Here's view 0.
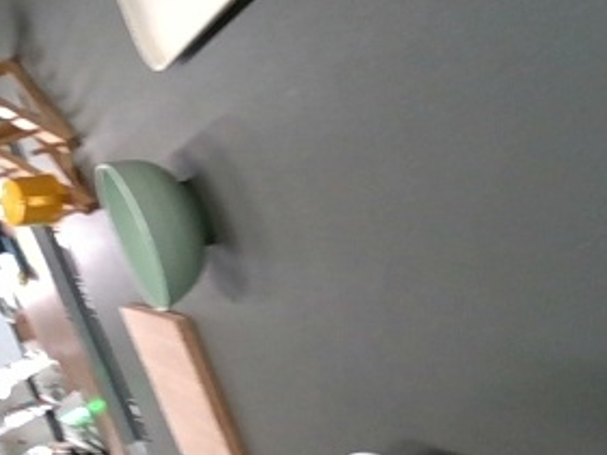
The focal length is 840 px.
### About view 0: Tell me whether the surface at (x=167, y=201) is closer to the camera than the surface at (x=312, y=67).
no

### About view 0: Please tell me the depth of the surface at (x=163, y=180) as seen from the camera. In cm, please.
about 67.4 cm

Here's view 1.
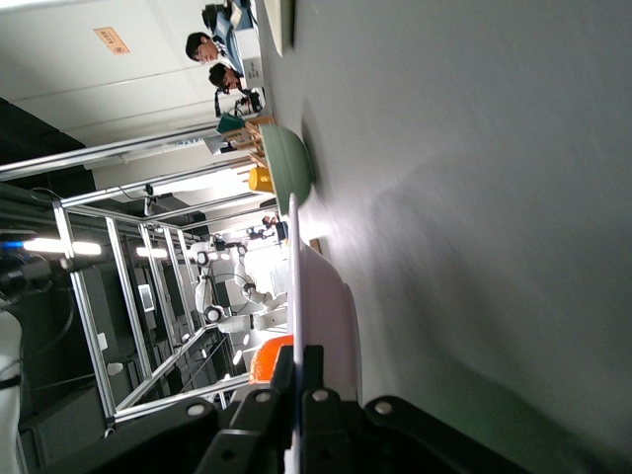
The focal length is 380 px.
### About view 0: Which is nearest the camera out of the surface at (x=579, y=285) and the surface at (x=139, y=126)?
the surface at (x=579, y=285)

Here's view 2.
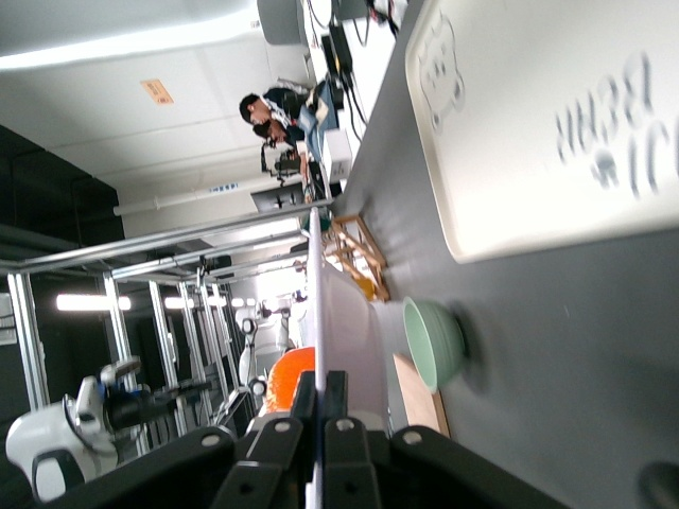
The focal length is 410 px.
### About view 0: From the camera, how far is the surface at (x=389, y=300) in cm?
about 44.3 cm

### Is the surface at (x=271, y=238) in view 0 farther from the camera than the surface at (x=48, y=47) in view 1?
no

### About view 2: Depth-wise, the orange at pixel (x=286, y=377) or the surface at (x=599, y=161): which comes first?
the orange at pixel (x=286, y=377)

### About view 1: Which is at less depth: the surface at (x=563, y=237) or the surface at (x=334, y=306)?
the surface at (x=563, y=237)

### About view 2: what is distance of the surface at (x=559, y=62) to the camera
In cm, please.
about 26.7 cm

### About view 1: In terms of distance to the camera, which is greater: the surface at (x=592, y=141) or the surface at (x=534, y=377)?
the surface at (x=534, y=377)

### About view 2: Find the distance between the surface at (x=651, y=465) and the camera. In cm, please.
about 26.6 cm

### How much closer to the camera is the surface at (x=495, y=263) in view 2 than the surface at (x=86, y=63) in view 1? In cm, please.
318.5 cm

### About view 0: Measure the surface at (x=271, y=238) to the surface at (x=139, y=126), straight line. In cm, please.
about 24.7 cm

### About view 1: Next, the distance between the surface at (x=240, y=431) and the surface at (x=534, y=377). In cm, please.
about 8.9 cm

